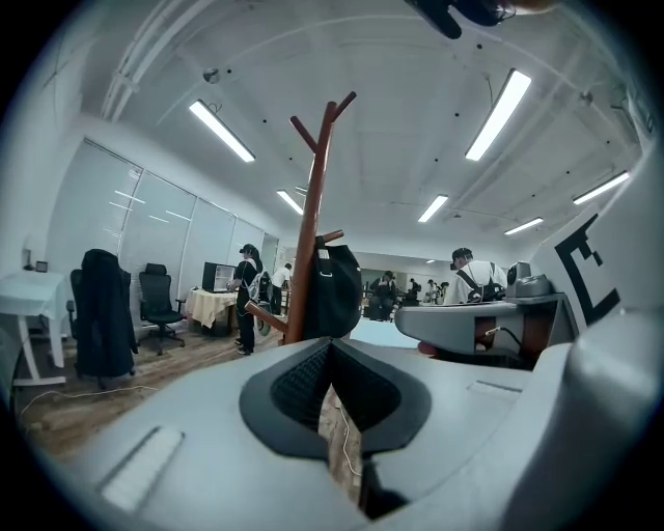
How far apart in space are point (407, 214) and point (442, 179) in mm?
1842

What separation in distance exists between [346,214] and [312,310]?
5277 millimetres

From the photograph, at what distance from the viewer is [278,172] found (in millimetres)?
3477

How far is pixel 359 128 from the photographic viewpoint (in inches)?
83.40

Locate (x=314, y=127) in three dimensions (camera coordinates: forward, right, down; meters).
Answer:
(2.189, -0.309, -2.366)

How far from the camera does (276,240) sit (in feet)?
16.80

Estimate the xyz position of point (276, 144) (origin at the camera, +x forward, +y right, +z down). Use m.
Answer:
(2.595, -1.127, -2.390)

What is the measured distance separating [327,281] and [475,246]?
257.19 inches

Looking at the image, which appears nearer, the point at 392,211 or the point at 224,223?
the point at 224,223

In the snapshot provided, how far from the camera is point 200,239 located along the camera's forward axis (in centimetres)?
246.1

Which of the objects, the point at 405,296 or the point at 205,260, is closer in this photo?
the point at 205,260

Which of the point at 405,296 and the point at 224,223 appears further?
the point at 405,296

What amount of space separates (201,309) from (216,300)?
30.0cm

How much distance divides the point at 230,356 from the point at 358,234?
4.63 metres

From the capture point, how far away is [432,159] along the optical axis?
2391 millimetres

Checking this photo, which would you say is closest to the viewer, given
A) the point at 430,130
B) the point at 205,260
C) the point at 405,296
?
the point at 430,130

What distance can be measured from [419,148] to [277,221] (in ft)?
14.43

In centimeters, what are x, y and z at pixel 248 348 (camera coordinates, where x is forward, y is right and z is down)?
(195.7, -122.7, 124.6)

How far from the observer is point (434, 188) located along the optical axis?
3.21 m

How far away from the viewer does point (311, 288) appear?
0.27 m

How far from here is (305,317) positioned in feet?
0.88

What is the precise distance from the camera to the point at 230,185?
2.95 m

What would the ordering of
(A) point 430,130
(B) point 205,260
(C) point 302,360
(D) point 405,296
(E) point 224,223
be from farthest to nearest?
1. (D) point 405,296
2. (E) point 224,223
3. (B) point 205,260
4. (A) point 430,130
5. (C) point 302,360
